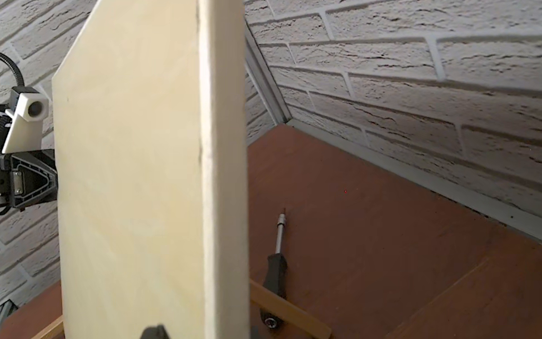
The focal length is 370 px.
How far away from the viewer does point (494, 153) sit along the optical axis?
15.61 inches

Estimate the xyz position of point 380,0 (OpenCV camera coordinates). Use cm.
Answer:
(11.1, -16.6, 40.6)

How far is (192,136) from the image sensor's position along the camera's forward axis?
0.07m

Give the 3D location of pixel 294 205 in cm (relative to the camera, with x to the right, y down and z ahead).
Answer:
(2.9, 4.8, 58.0)

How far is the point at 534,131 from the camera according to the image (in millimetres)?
349

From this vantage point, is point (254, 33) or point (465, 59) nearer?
point (465, 59)

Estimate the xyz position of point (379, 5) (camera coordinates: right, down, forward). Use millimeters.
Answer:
(111, -163, 412)

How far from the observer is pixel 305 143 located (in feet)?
2.29

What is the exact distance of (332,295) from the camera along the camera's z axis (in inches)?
16.58

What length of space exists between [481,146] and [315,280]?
21.1 cm

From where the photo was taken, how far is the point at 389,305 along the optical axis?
1.262 ft

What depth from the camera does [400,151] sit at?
0.53 metres

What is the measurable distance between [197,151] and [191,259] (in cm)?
2.1

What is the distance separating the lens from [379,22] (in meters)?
0.43

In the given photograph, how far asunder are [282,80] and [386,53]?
0.30 meters

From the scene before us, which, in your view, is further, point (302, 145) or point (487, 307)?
point (302, 145)

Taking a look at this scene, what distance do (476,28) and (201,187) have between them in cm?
33.9

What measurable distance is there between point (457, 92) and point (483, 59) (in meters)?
0.05

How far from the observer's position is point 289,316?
0.36 meters

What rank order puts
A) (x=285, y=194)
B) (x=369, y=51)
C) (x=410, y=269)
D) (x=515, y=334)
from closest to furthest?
(x=515, y=334)
(x=410, y=269)
(x=369, y=51)
(x=285, y=194)

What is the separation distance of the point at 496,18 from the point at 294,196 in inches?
13.70

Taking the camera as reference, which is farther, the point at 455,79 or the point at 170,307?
the point at 455,79

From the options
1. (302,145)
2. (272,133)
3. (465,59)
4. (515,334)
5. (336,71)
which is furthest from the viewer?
(272,133)
